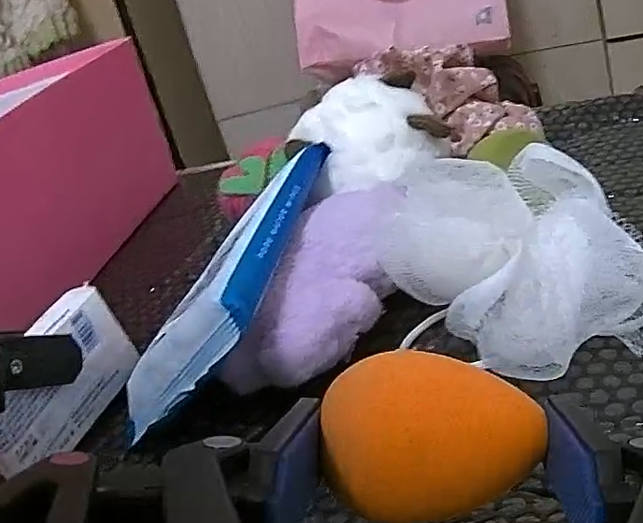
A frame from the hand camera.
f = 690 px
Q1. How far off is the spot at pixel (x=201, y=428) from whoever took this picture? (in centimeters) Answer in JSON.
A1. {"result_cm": 24.8}

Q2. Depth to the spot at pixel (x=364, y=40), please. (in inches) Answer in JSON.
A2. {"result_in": 38.8}

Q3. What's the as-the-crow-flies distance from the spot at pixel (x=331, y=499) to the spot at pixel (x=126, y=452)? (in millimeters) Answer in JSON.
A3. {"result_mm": 93}

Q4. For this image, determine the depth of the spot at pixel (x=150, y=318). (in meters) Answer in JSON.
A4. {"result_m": 0.335}

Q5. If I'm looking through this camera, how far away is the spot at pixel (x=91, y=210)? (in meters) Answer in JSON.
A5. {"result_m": 0.404}

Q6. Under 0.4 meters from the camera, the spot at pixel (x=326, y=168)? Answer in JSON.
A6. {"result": true}

